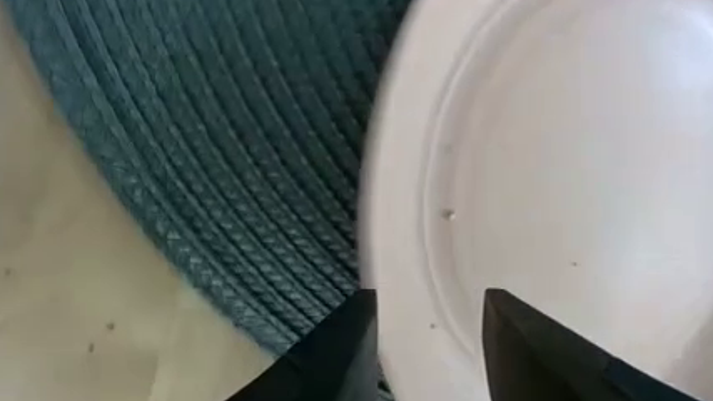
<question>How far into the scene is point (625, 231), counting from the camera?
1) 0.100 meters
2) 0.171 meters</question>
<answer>2)</answer>
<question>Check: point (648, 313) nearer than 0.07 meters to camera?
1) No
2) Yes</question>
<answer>1)</answer>
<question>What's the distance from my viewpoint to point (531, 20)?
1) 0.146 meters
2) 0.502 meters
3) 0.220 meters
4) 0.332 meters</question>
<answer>1)</answer>
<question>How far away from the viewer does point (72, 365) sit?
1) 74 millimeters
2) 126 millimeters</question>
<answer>2)</answer>
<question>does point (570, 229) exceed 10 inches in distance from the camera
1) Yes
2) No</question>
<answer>2)</answer>
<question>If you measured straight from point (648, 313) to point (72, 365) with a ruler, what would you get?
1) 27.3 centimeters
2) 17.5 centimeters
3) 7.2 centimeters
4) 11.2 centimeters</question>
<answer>2)</answer>
